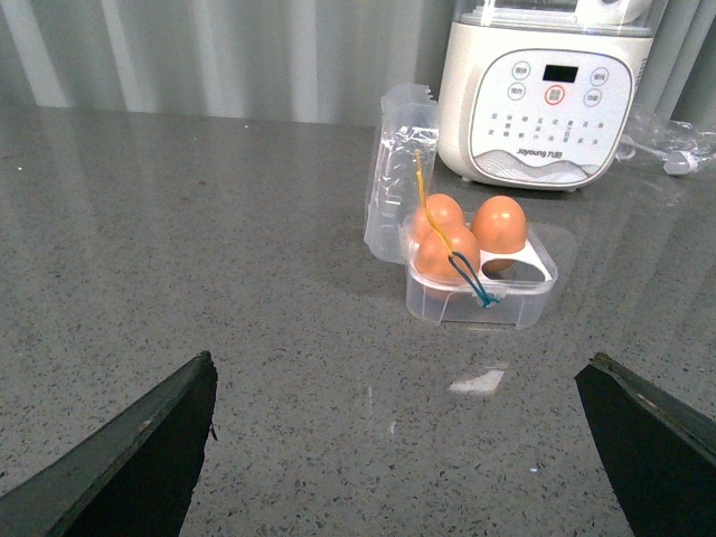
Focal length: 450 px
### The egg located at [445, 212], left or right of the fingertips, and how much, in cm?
right 5.3 cm

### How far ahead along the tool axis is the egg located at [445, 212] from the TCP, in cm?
approximately 21.6 cm

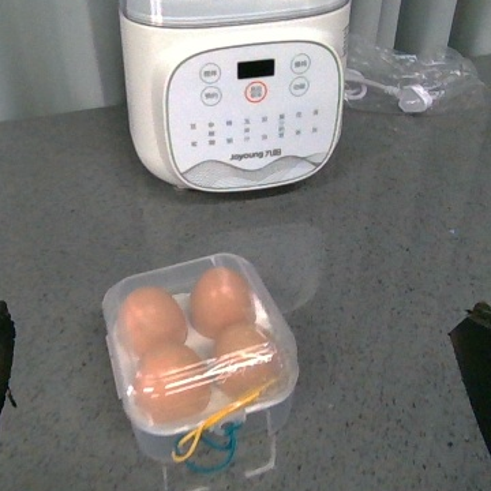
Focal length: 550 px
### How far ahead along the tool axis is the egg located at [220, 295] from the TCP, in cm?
approximately 18.1 cm

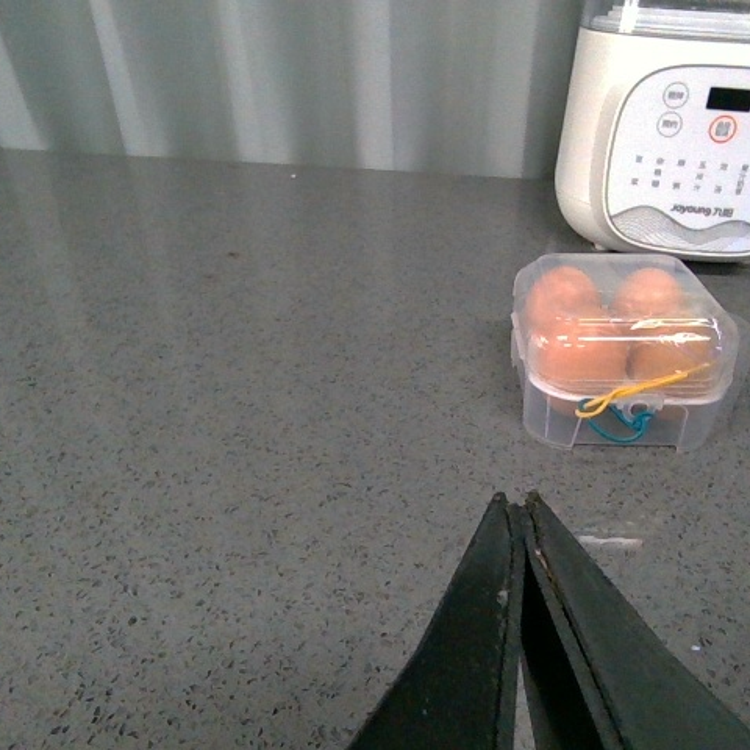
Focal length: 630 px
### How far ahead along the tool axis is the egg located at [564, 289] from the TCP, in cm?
approximately 22.1 cm

